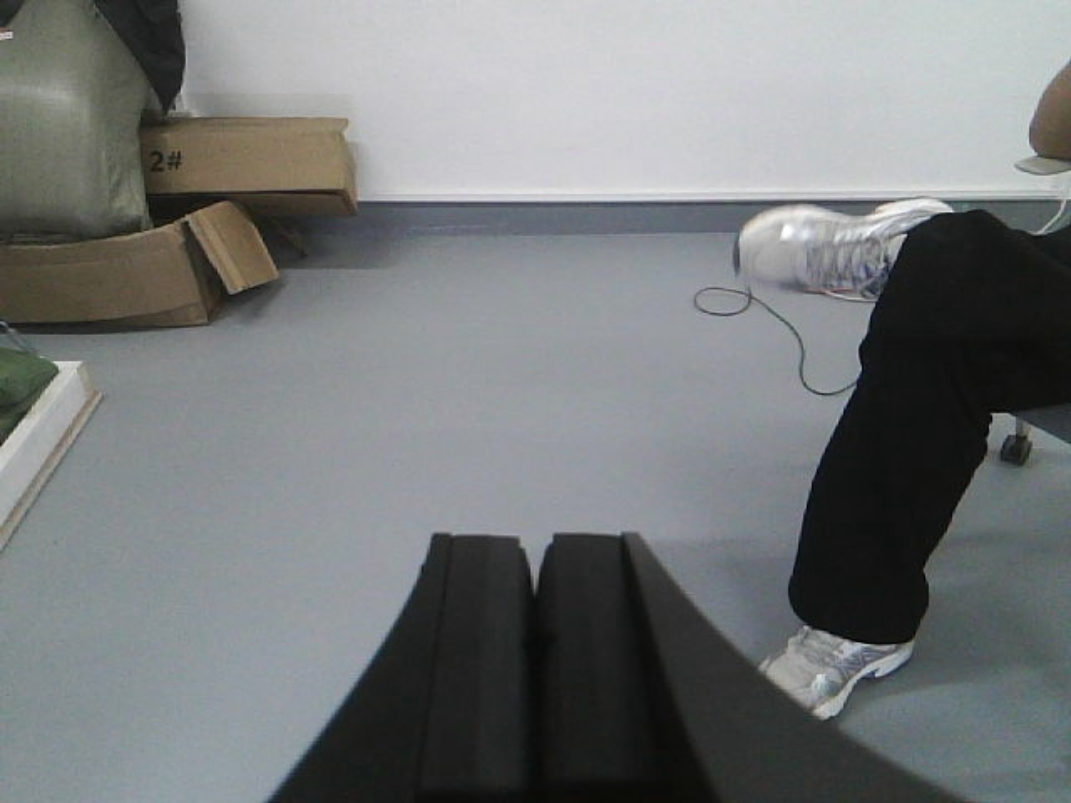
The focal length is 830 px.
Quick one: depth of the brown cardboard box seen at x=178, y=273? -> ~1914 millimeters.
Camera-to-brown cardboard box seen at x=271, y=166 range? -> ~2068 millimeters.
